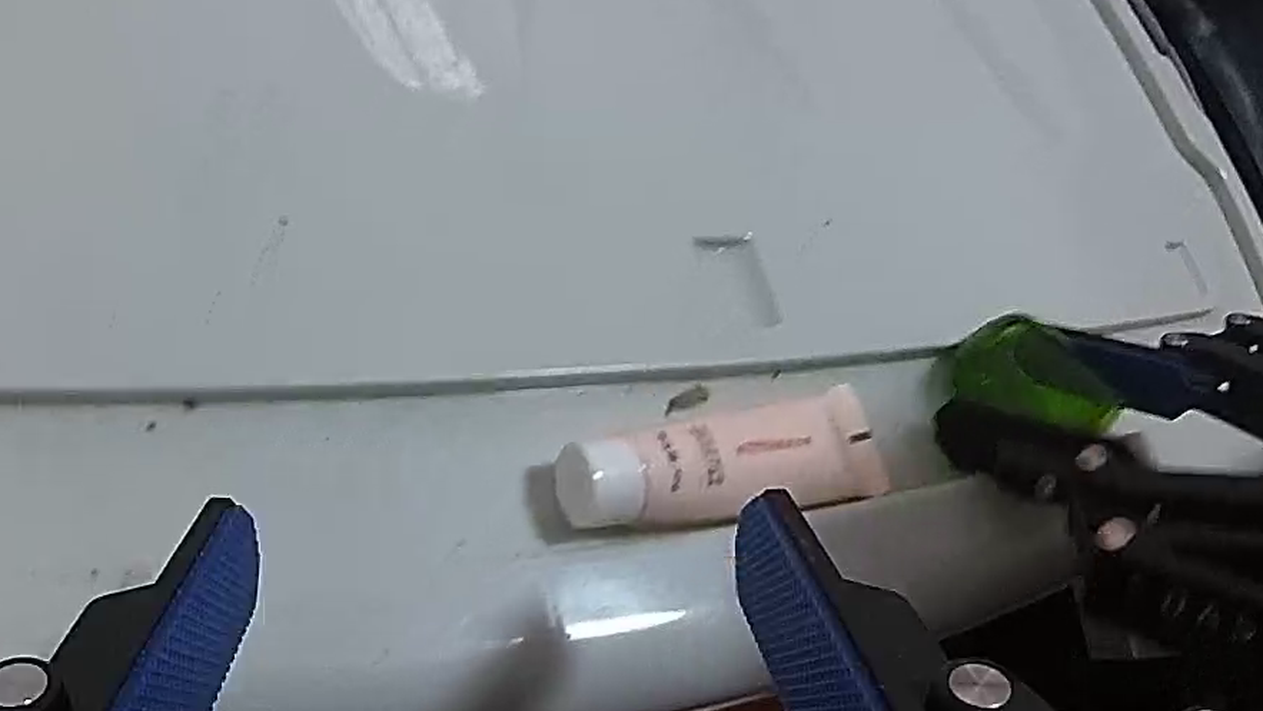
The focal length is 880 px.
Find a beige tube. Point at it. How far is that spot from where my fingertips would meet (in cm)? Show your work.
Where the fingertips would meet: pixel (499, 526), depth ≈ 13.1 cm
Beige tube: pixel (697, 467), depth ≈ 16.9 cm
Forward = object depth - fingertip depth = 16.9 - 13.1 = 3.8 cm
Right of the fingertips ≈ 3.9 cm
Down from the fingertips ≈ -0.1 cm
Distance = √(forward² + right² + down²) = √(3.8² + 3.9² + (-0.1)²) = 5.4 cm
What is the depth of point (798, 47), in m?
0.259
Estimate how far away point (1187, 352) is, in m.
0.180
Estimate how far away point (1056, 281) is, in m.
0.245
